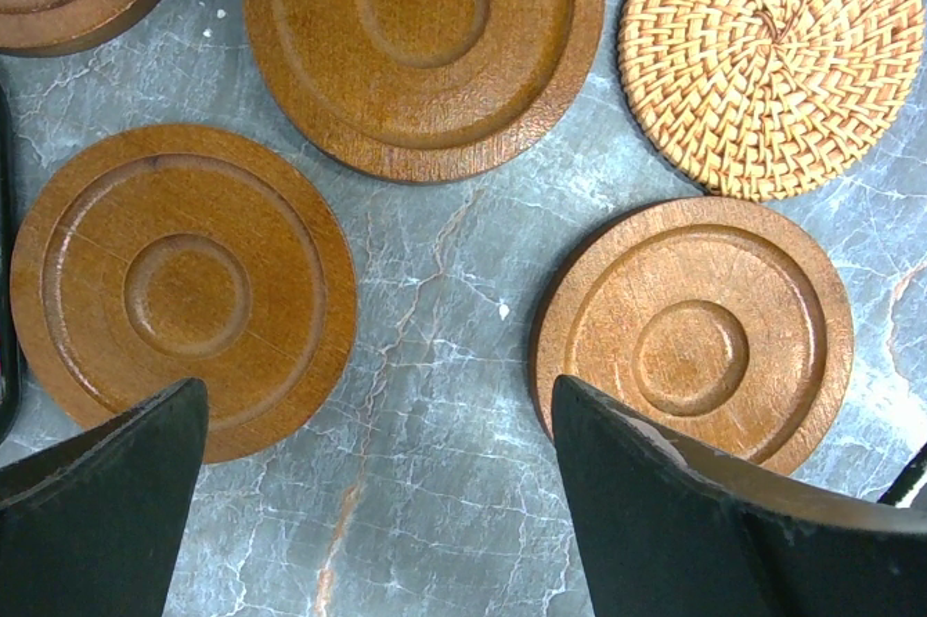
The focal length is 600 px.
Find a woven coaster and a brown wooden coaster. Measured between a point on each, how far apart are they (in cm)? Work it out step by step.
Woven coaster: pixel (768, 67), depth ~ 18.9 cm
Brown wooden coaster: pixel (186, 274), depth ~ 19.5 cm
Difference in the image plane ~ 19.8 cm
Depth difference = 19.5 - 18.9 = 0.6 cm
Straight-line distance = sqrt(difference in the image plane**2 + depth difference**2) = sqrt(19.8**2 + 0.6**2) = 19.8 cm
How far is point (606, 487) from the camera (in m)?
0.111
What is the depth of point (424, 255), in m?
0.201
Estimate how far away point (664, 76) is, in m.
0.190
